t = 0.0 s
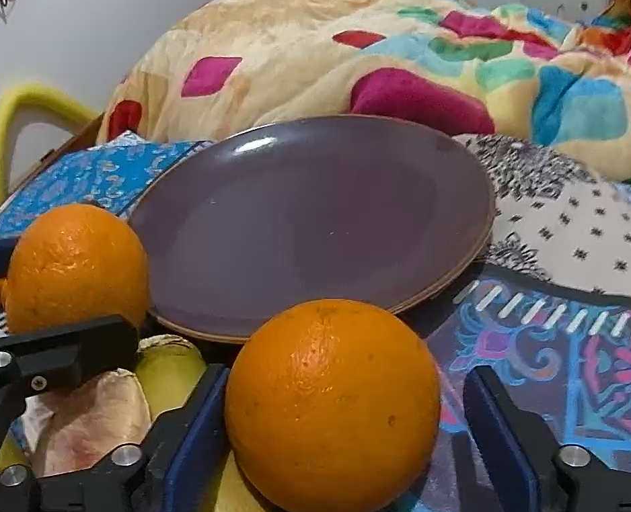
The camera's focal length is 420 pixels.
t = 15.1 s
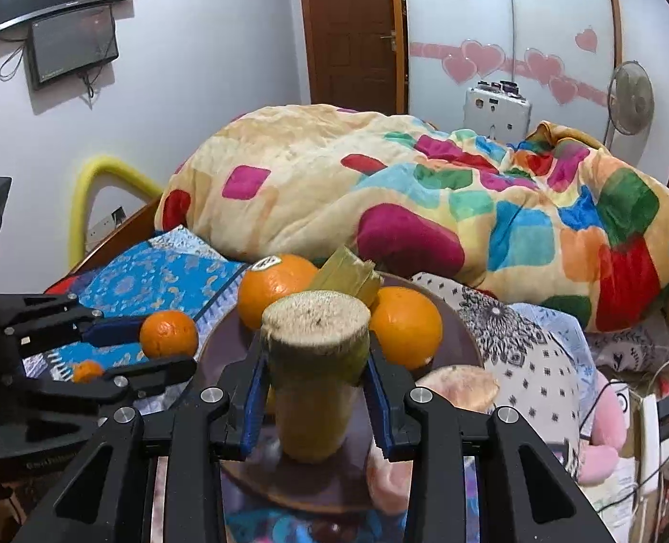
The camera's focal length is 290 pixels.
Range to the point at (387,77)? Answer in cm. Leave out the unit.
205.4
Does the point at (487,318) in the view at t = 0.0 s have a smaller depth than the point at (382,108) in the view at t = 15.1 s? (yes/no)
yes
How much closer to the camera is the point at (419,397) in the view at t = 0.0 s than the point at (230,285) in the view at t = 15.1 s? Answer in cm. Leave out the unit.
18.3
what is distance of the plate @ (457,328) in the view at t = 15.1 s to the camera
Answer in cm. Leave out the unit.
20.2
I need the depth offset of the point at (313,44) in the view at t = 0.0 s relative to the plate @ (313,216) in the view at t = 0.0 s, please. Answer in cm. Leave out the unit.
31.6
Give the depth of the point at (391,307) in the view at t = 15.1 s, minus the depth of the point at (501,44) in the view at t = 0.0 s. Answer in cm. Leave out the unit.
-34.9
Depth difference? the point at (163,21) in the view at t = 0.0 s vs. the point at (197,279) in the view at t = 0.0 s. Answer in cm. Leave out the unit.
131.5
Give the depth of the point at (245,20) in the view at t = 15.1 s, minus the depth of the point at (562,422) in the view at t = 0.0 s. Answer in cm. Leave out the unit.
130.2
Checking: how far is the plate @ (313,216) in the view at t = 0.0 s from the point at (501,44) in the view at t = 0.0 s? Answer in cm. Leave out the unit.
51.3
